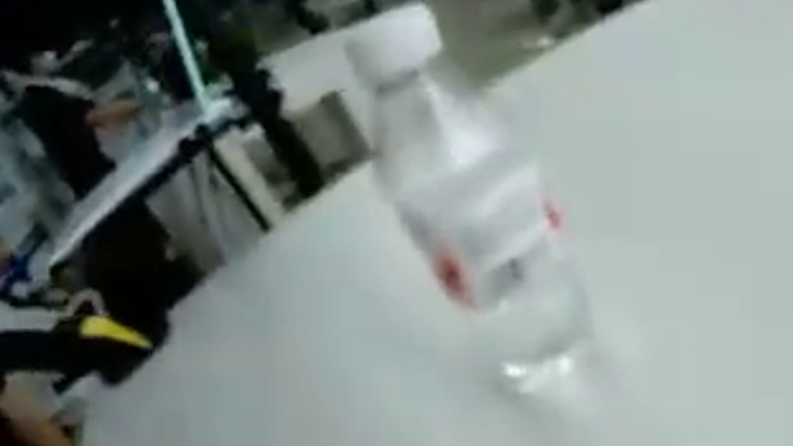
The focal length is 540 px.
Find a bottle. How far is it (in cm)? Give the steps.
Location: (465, 192)
Edges: (411, 231), (528, 158)
Size in pixels = √((528 - 411)² + (231 - 158)²) = 138 px
Actual size ≈ 5.1 cm
Depth = focal length × actual size / size in pixels = 540 × 5.1 / 138 = 20.0 cm
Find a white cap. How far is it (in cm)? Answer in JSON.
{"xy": [399, 42], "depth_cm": 16.6}
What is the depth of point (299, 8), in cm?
422.9
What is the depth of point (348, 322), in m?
0.37
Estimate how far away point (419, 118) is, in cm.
18.0
